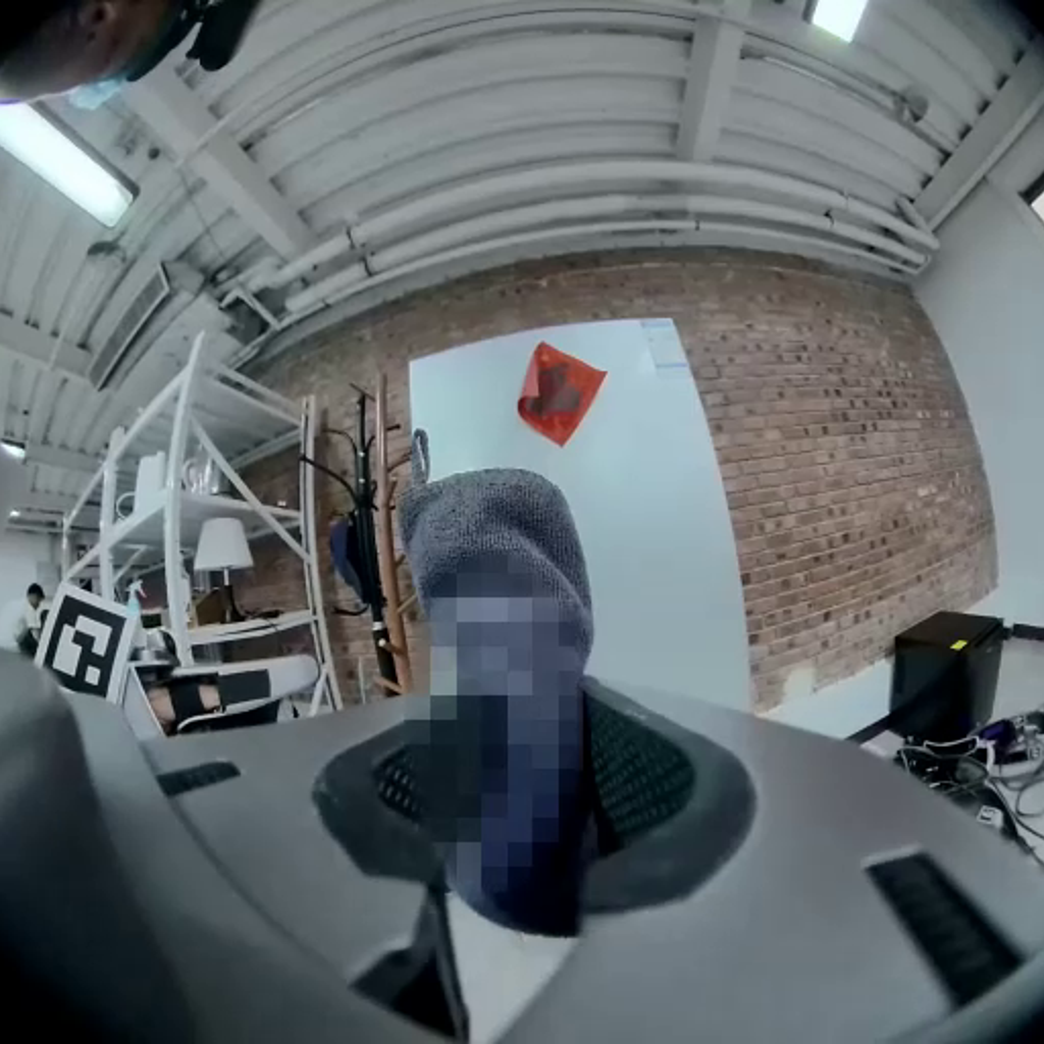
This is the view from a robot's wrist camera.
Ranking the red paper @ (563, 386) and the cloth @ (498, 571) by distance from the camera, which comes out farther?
red paper
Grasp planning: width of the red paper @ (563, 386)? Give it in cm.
11.4
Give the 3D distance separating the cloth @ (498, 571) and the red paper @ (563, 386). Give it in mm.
468
